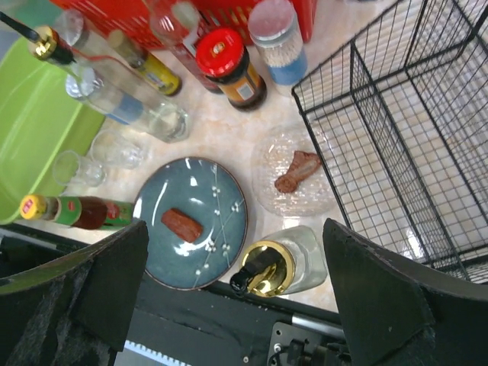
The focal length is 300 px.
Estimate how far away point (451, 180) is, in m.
0.383
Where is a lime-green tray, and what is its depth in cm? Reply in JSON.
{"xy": [44, 123], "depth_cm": 66.4}
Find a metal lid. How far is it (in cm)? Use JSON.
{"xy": [270, 284], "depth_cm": 18.3}
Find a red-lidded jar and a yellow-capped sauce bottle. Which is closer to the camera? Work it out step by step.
Red-lidded jar: at (223, 55), depth ≈ 37.7 cm
Yellow-capped sauce bottle: at (141, 60), depth ≈ 46.0 cm
Depths: 37.7 < 46.0
Answer: red-lidded jar
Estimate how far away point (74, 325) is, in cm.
8.1
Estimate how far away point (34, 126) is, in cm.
67.5
